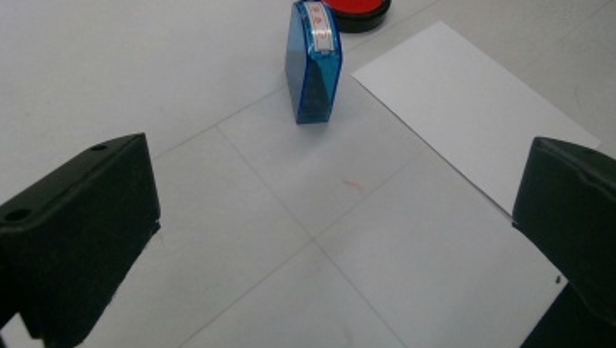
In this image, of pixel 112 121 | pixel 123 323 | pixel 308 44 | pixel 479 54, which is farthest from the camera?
pixel 479 54

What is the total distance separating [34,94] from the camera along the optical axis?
215mm

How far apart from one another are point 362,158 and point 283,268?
8.2 centimetres

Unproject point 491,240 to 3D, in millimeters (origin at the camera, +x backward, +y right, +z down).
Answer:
(-205, 105, 38)

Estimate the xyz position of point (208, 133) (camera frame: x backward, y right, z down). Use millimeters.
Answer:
(-217, -59, -24)

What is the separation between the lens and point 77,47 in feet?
0.777

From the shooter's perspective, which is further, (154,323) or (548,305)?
(548,305)

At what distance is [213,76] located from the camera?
0.783ft

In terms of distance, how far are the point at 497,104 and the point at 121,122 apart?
249mm

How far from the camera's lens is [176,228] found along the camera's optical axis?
0.186 m

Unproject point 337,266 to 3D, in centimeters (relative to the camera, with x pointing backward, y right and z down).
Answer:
(-18.7, 1.5, 4.8)

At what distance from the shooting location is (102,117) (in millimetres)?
213

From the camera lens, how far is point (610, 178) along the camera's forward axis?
6.5 centimetres

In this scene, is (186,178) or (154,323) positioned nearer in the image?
(154,323)

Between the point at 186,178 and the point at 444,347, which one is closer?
the point at 444,347

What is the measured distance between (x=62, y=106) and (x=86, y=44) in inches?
2.03

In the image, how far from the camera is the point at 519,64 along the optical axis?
28.1 cm

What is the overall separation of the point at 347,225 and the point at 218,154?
8.4 cm

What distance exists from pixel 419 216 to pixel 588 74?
206 millimetres

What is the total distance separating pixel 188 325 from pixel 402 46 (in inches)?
9.27

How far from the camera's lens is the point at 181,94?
229 millimetres

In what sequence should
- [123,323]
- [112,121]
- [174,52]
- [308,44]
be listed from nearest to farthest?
[123,323] → [308,44] → [112,121] → [174,52]

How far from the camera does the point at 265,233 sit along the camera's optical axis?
0.191 m
